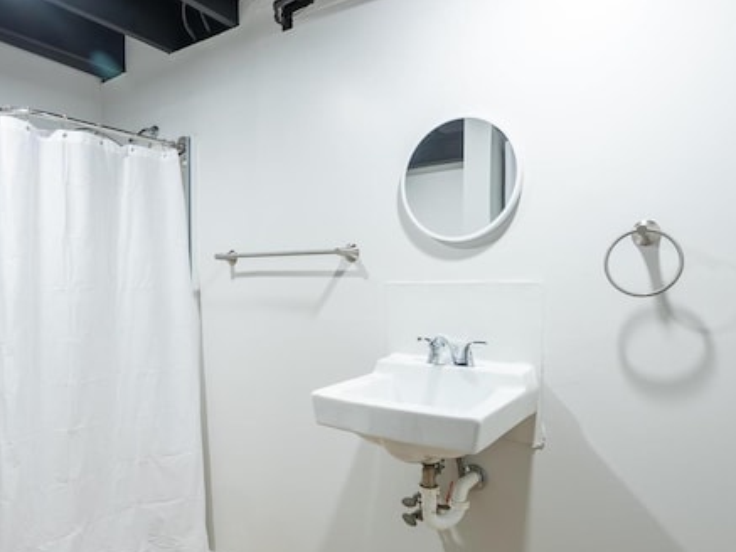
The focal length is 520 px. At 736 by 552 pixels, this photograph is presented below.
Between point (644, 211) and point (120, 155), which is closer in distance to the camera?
point (644, 211)

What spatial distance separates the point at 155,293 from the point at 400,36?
4.30 ft

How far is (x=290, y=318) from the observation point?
1.92 m

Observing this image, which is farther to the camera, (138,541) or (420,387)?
(138,541)

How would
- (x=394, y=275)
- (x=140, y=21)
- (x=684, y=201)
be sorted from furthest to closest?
(x=140, y=21), (x=394, y=275), (x=684, y=201)

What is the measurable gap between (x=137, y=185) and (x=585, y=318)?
167 centimetres

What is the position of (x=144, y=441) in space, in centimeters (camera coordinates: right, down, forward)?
(-89, 66, 198)

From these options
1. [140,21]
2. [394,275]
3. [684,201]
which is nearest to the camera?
[684,201]

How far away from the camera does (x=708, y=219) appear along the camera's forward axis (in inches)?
50.6

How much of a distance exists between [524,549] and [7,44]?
2.79 meters

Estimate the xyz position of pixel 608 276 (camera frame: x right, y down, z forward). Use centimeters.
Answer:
(59, 0, 132)

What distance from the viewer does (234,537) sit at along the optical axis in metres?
2.07

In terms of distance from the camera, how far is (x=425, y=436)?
1.13 m

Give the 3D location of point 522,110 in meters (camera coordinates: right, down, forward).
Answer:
(0.43, -0.46, 1.51)

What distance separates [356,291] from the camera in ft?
5.83

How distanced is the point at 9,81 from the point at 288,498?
2.16 m

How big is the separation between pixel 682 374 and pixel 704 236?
13.1 inches

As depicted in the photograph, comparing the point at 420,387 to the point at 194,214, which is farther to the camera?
the point at 194,214

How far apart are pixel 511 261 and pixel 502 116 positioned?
0.42 metres

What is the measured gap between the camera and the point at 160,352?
2.05m

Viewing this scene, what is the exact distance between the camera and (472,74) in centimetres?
159

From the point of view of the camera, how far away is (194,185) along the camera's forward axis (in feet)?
7.24

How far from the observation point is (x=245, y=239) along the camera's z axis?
6.73ft
